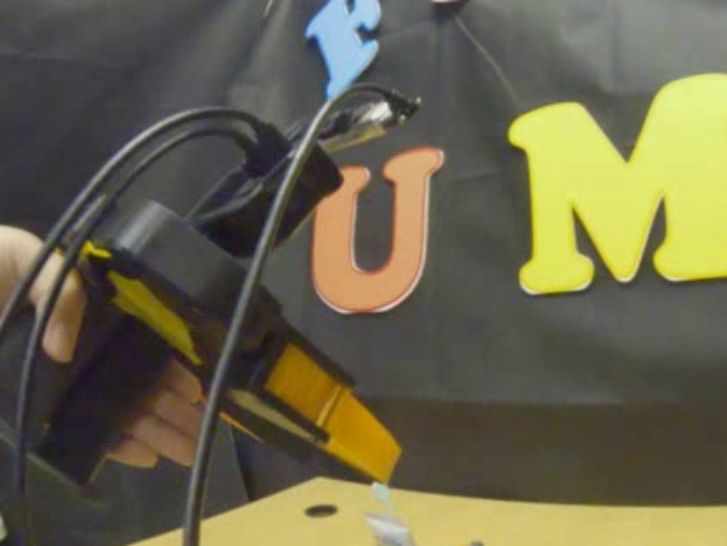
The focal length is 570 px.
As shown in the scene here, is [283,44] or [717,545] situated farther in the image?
[283,44]

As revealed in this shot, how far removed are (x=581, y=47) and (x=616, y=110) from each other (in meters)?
0.16

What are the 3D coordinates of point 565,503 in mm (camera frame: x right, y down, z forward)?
(272, 389, 721)

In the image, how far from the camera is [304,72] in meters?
1.30

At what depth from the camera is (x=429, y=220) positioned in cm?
93.8

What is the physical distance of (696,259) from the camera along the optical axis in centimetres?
60.8

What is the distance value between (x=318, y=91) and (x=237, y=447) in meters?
0.91

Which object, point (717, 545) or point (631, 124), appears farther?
point (631, 124)

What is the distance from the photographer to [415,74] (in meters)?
1.04

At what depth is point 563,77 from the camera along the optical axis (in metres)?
0.80

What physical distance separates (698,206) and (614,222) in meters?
0.12

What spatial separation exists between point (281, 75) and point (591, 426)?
1178mm

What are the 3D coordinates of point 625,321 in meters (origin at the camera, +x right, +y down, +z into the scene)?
(0.342, 0.074, 0.673)

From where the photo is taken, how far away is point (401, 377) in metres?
0.92

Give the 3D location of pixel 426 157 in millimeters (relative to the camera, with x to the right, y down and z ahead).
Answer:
(101, -228, 972)

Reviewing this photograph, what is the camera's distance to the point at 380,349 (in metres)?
0.96

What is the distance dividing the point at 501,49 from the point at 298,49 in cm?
64.4

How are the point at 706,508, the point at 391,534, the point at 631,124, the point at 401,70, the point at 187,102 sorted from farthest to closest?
the point at 187,102, the point at 401,70, the point at 631,124, the point at 706,508, the point at 391,534

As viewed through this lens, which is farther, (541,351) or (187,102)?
(187,102)

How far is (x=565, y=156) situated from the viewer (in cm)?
77.0

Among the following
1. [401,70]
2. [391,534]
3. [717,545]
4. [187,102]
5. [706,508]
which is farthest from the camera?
[187,102]

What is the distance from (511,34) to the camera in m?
0.89

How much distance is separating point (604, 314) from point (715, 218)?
8.37 inches
